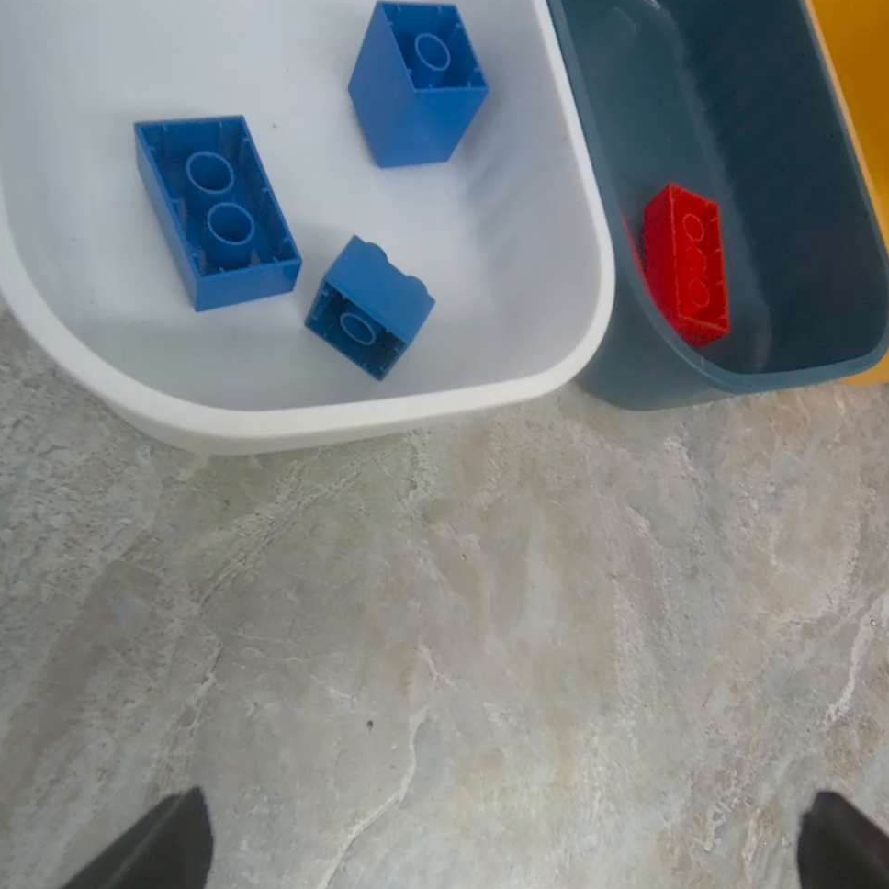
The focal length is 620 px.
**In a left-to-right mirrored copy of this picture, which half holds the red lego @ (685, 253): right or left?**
left

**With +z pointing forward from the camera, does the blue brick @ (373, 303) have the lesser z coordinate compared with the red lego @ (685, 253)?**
yes

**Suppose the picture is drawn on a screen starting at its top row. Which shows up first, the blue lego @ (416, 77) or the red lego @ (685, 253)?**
the blue lego

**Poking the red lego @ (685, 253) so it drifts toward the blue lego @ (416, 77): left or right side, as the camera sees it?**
right

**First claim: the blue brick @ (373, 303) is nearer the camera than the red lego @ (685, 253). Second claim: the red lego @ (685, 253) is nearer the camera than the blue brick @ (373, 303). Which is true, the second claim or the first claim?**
the first claim

